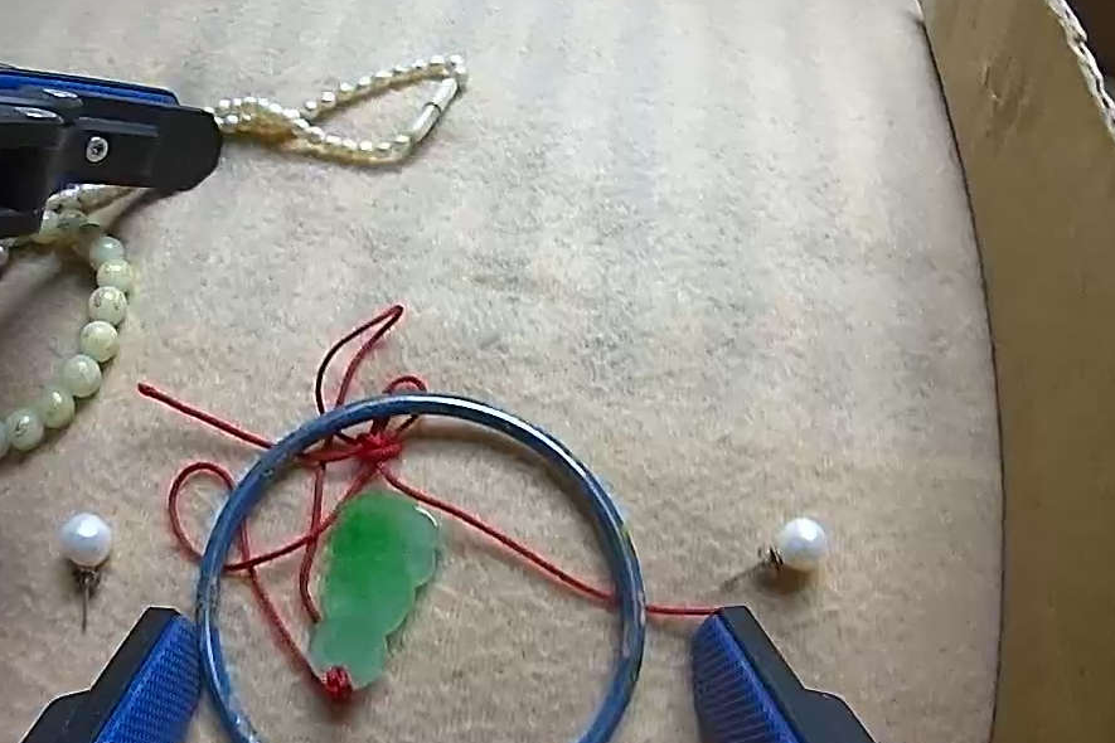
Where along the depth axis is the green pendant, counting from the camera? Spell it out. Twelve centimetres
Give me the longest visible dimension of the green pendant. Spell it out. Three centimetres
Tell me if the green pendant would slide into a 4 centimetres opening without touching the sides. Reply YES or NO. YES
